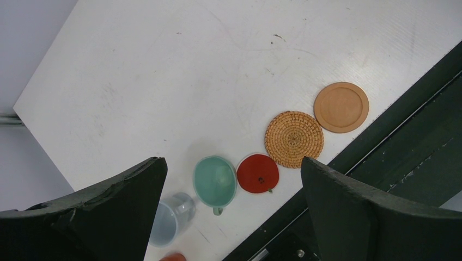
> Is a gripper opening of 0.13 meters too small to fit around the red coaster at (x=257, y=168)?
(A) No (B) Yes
A
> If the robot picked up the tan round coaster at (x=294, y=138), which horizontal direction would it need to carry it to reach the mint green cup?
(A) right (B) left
B
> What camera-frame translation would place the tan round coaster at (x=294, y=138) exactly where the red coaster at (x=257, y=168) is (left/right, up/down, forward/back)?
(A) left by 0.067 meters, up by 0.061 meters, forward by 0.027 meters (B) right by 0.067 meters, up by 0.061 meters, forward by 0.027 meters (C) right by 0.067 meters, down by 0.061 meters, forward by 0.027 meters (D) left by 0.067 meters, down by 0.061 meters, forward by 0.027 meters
D
